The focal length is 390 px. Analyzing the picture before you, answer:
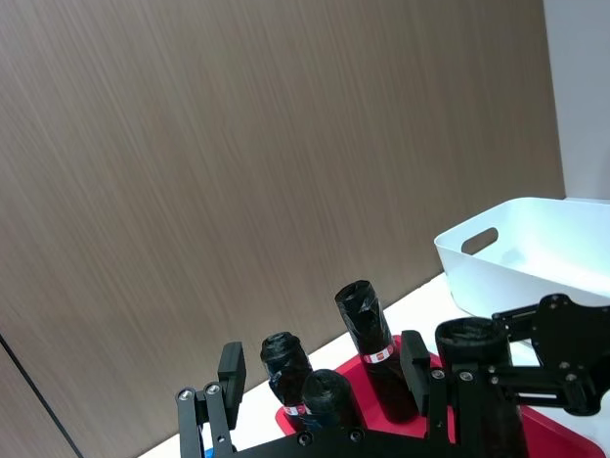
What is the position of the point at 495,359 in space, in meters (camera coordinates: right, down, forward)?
(0.129, 0.089, 0.261)

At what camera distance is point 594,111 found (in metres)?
0.71

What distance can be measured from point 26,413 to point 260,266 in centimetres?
32.8

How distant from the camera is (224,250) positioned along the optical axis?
0.53 meters

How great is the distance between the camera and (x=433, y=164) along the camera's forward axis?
2.195ft

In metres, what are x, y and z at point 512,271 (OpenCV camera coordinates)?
(0.249, 0.051, 0.459)

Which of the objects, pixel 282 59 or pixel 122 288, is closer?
pixel 122 288

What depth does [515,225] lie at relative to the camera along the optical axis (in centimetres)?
63.2

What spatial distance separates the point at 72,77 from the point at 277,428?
19.12 inches

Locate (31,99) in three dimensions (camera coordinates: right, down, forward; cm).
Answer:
(-30.0, -14.2, 41.7)

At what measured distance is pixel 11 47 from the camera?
0.40m

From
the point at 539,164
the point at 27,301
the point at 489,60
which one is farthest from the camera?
the point at 539,164

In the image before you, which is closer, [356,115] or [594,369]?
[594,369]

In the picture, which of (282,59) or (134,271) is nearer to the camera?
(134,271)

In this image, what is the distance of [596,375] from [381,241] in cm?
43.5

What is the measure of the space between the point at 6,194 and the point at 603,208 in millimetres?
753

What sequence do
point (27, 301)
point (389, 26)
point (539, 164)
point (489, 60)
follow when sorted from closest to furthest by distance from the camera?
point (27, 301), point (389, 26), point (489, 60), point (539, 164)

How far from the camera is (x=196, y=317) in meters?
0.53

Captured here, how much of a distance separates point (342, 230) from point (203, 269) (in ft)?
0.72

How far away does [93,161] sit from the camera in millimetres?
452

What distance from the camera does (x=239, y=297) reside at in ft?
1.82

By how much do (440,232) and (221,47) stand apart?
0.48 metres

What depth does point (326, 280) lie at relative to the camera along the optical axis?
611 millimetres
